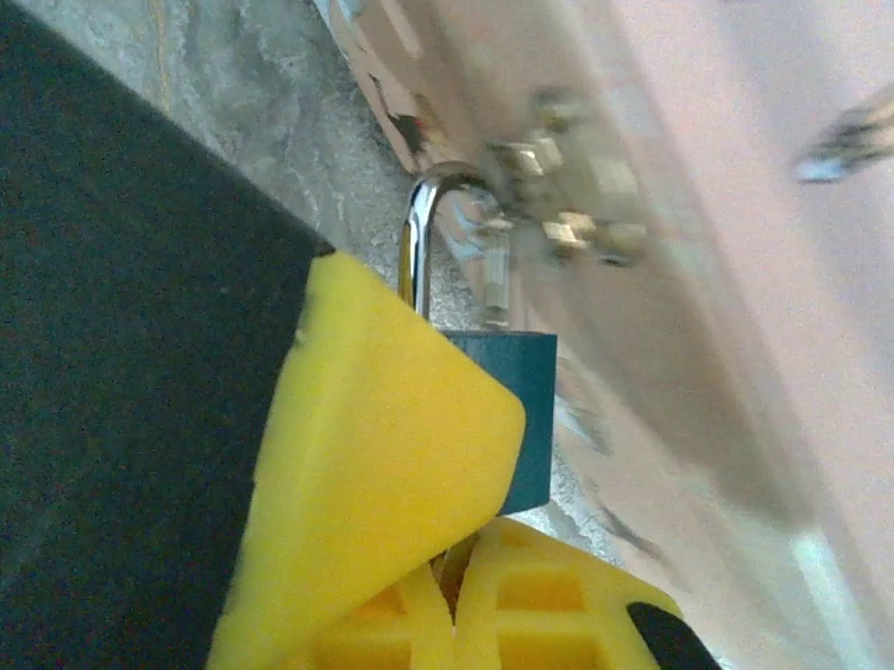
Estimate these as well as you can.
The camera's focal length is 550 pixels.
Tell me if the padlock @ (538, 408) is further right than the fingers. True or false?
True.

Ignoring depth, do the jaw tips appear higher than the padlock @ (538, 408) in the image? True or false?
False.

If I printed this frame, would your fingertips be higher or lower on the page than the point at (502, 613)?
Higher.

